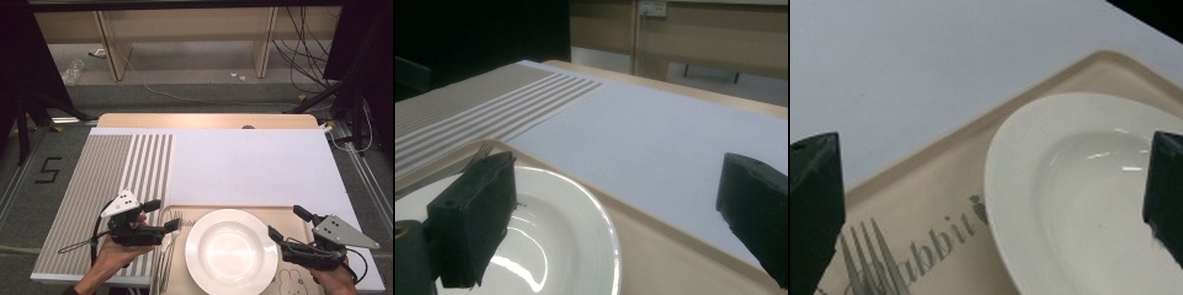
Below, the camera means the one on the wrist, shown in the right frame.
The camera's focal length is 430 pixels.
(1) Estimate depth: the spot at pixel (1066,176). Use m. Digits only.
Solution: 0.283
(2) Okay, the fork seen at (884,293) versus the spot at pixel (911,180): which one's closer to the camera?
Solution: fork seen at (884,293)
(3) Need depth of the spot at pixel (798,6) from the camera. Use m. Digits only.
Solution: 0.340
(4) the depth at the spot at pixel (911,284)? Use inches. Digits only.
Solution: 8.0
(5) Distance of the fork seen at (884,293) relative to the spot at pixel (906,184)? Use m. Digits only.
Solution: 0.066
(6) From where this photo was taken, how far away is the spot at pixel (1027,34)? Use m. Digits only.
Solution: 0.423
